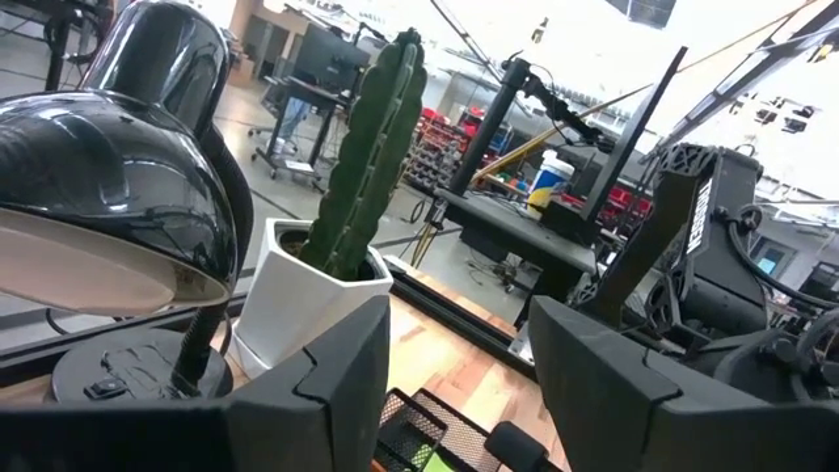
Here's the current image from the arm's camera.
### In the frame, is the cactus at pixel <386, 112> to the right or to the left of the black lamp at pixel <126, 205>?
Right

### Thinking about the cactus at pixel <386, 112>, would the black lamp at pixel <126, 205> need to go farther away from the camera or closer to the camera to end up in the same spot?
Farther

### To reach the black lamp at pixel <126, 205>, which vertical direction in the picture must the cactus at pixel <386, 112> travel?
Down

